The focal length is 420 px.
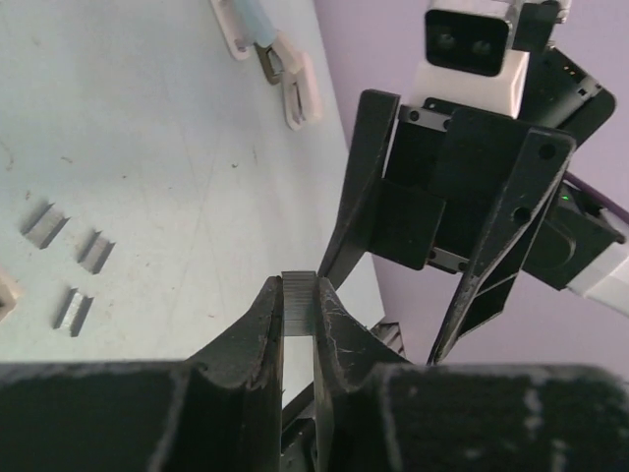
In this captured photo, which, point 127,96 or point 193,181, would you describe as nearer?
point 127,96

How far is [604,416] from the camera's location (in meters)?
0.031

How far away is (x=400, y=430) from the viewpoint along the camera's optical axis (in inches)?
1.21

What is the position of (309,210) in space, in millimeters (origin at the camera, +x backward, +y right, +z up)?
(-571, -8, 34)

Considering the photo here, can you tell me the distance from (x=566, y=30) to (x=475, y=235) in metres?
0.579

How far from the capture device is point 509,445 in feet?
0.098

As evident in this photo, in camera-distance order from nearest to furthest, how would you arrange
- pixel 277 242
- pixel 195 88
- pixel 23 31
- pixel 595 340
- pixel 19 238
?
pixel 19 238, pixel 23 31, pixel 195 88, pixel 277 242, pixel 595 340

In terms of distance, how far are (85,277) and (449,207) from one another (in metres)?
0.227

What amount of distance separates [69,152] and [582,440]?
304mm

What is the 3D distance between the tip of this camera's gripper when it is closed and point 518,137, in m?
0.147

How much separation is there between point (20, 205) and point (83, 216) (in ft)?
0.127

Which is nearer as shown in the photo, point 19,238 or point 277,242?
point 19,238

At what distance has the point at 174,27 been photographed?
39.1 cm

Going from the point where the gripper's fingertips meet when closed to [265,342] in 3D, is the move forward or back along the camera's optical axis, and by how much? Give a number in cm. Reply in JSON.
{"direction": "back", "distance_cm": 6.1}

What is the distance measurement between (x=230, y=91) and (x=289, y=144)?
0.125 m

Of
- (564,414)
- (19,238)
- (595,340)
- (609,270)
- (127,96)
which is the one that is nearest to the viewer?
(564,414)

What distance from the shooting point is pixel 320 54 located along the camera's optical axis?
2.445 ft

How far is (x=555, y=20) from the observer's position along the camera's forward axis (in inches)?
7.71

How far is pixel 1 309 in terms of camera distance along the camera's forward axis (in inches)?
8.15

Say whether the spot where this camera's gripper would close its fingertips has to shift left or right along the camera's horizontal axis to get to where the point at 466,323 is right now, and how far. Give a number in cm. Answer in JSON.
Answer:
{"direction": "right", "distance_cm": 8.2}

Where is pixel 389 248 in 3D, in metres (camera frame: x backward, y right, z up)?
(-0.266, 0.047, -0.008)

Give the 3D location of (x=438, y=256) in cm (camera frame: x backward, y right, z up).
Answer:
(-26.1, 7.6, -1.2)

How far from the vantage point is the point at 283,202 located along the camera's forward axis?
0.512m

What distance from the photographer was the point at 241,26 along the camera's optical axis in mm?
473

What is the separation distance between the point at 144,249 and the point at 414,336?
2.032 ft

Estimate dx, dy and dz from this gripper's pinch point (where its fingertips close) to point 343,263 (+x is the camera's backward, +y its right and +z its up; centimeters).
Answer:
(-7.4, 2.1, 0.4)
